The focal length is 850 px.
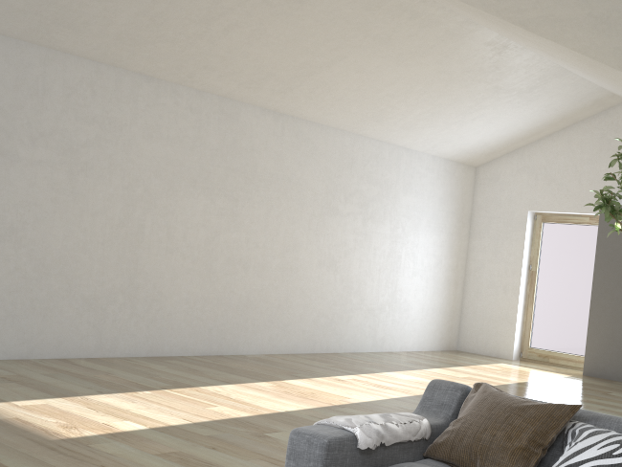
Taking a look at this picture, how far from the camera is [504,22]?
6915mm

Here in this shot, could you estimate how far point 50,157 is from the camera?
8.03m

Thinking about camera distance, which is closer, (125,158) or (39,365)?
(39,365)

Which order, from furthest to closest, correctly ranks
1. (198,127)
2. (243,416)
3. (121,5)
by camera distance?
(198,127) → (121,5) → (243,416)

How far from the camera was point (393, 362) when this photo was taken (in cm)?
1025

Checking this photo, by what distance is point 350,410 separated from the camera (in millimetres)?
6692

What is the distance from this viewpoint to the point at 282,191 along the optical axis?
32.7ft

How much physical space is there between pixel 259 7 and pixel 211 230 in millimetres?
2573

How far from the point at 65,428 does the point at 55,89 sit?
3765 mm

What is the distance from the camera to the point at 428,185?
11.8 meters

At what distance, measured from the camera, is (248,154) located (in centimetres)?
959

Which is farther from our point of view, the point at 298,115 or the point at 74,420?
the point at 298,115

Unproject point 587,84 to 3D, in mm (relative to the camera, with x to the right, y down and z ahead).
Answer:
(3416, -1858, 10290)

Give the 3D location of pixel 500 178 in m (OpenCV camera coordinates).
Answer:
(2.78, -0.81, 12.28)

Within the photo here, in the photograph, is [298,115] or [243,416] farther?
[298,115]

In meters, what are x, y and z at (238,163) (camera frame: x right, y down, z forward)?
(-0.77, -0.76, 9.50)

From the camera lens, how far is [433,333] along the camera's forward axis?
12115mm

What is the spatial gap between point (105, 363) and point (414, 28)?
4359 mm

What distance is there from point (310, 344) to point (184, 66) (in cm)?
369

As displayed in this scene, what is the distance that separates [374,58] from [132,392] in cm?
429

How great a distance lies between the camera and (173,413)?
599 centimetres

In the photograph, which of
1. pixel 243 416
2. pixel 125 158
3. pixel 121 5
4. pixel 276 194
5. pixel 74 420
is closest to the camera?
pixel 74 420

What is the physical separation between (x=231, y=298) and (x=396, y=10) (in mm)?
3585
